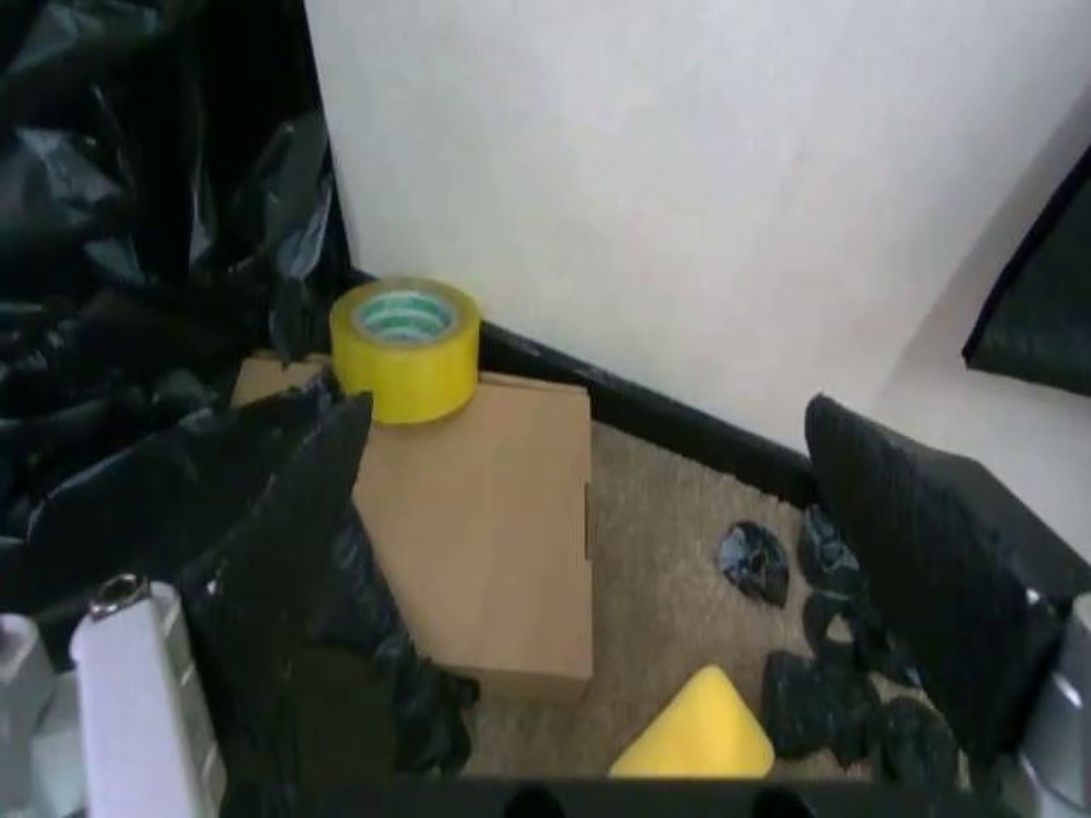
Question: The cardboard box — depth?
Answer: 43.0 centimetres

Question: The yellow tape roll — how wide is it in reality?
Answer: 11.0 centimetres

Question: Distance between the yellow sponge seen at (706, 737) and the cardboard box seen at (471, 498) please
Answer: 21.8 centimetres

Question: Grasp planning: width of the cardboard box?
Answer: 16.2 centimetres

